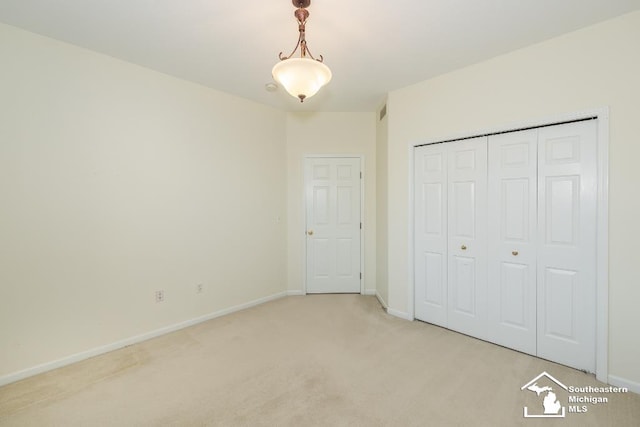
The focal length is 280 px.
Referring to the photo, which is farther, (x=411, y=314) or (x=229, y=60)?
(x=411, y=314)

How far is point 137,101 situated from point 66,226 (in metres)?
1.33

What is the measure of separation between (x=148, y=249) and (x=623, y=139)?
416 centimetres

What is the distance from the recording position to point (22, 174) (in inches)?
86.5

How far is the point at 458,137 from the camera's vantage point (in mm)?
2879

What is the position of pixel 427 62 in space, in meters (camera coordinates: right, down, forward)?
(1.04, -1.46, 2.71)

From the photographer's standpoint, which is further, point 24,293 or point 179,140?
point 179,140

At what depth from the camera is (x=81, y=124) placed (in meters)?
2.46

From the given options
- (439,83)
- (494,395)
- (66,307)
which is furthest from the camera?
(439,83)

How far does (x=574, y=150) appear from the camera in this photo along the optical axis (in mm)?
2262

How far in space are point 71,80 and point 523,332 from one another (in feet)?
15.0

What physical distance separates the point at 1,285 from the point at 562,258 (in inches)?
175

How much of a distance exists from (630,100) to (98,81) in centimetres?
429

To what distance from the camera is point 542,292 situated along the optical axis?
8.04 feet

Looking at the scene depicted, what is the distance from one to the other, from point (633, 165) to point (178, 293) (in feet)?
13.6

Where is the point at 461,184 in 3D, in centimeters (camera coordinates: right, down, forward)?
(147, -30, 291)

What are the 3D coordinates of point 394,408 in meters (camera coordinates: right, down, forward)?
(0.49, 1.29, 1.85)

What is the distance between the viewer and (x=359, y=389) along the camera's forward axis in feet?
6.70

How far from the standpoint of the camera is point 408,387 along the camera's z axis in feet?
6.76

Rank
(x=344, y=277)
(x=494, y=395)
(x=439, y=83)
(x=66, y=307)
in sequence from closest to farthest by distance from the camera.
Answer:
(x=494, y=395)
(x=66, y=307)
(x=439, y=83)
(x=344, y=277)

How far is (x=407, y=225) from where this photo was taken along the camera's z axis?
3273mm

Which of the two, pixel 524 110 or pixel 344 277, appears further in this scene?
pixel 344 277

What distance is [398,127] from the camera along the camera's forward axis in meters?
3.33
